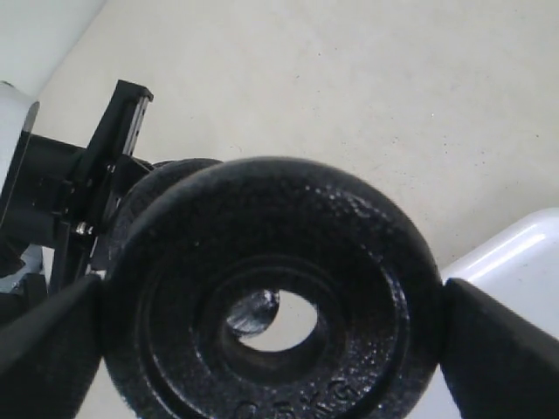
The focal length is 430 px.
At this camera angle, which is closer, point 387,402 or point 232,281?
point 387,402

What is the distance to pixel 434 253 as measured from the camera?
0.299 m

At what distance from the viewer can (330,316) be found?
3.90 inches

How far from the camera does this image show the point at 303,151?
1.324 feet

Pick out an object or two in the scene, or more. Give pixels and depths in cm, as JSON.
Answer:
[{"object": "plate", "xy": [349, 253], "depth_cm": 9.6}]

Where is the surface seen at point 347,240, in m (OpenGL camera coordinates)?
(0.015, -0.011, -0.095)

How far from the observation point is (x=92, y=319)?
3.82 inches

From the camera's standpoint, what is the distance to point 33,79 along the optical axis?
846 mm

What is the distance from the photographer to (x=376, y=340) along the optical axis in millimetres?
100

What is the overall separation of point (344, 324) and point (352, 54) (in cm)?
35.3

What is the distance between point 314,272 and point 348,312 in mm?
12

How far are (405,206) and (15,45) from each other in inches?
30.58

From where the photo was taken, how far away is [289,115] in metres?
0.431

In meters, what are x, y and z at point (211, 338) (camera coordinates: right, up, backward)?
(-0.015, -0.034, -0.099)

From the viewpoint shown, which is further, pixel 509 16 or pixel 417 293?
pixel 509 16

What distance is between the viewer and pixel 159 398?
0.063 metres

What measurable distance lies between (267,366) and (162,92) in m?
0.550

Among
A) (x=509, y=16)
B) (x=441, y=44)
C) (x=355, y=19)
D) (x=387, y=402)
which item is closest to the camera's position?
(x=387, y=402)
